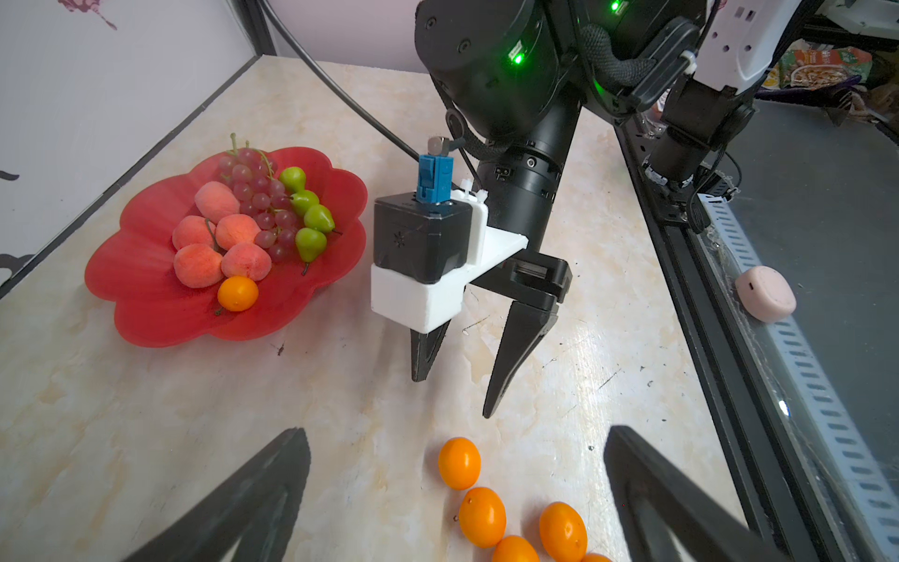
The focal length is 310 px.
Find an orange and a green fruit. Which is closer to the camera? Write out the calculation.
Orange: pixel (482, 512), depth ≈ 21.8 cm
Green fruit: pixel (316, 219), depth ≈ 35.8 cm
Compare the depths: 21.8 < 35.8
Answer: orange
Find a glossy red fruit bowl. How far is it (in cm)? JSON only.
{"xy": [164, 313], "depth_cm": 28.4}
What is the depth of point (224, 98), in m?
0.547
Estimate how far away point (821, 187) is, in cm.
49.8
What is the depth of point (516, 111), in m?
0.168
